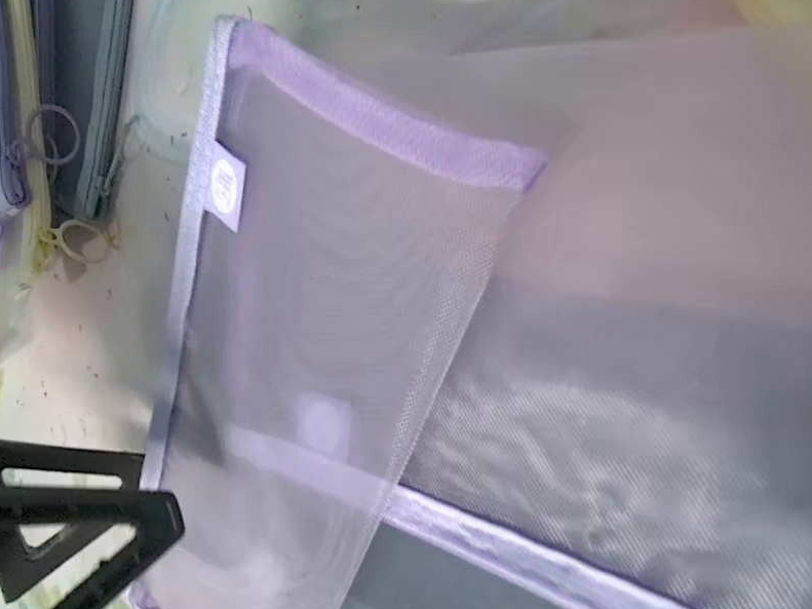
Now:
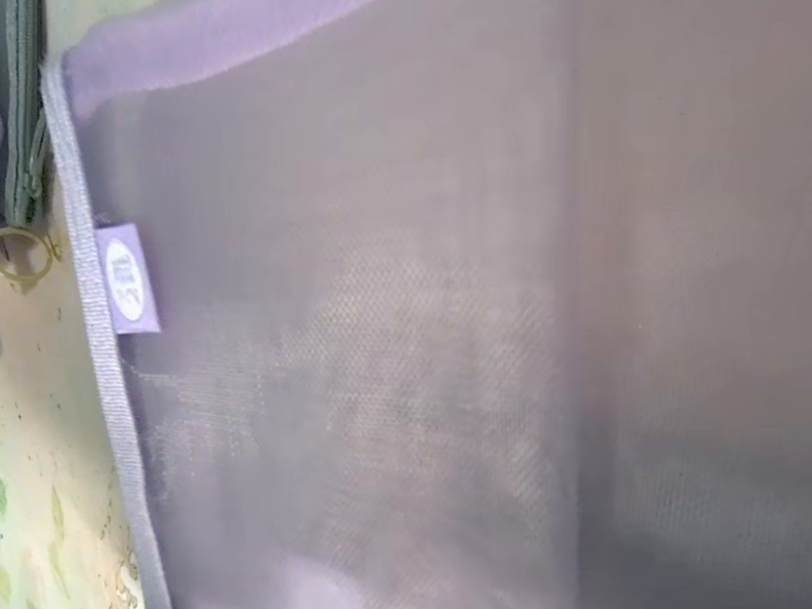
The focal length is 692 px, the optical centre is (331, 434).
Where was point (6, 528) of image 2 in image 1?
hidden
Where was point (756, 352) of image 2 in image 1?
[642, 246]
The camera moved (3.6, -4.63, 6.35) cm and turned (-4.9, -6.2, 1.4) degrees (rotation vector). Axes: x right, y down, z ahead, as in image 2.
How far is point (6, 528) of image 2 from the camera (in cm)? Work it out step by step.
Same point in image 1: hidden, so can't triangulate
Estimated depth: about 42.6 cm
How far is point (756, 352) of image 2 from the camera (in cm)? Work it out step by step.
Same point in image 1: (642, 246)
Lens distortion: small, but non-square pixels can throw off triangulation
Estimated depth: about 8.3 cm
